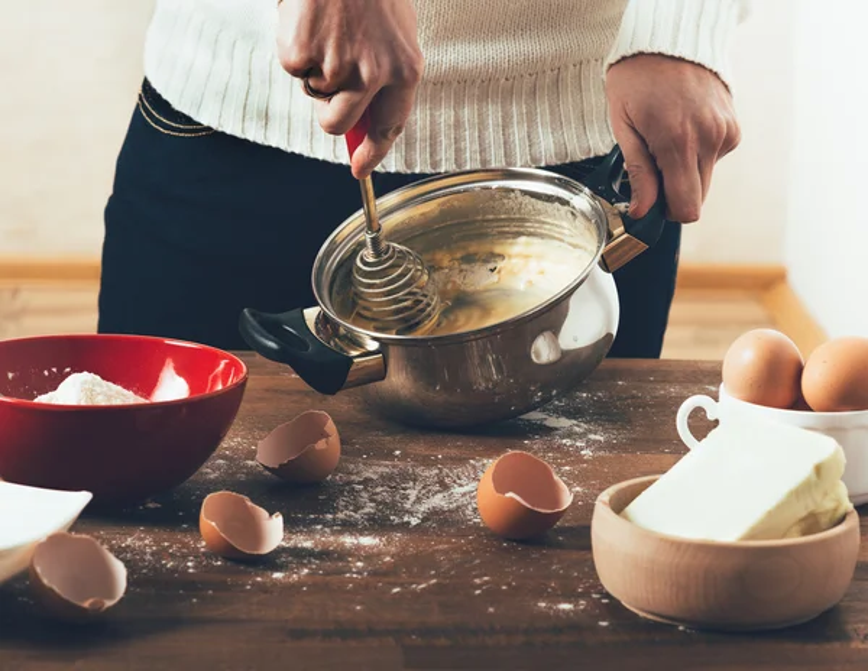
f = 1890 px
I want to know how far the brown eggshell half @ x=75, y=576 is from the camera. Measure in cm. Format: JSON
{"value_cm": 91.3}
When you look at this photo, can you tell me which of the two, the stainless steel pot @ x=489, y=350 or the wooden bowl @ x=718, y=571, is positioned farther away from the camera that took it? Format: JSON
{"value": "stainless steel pot"}
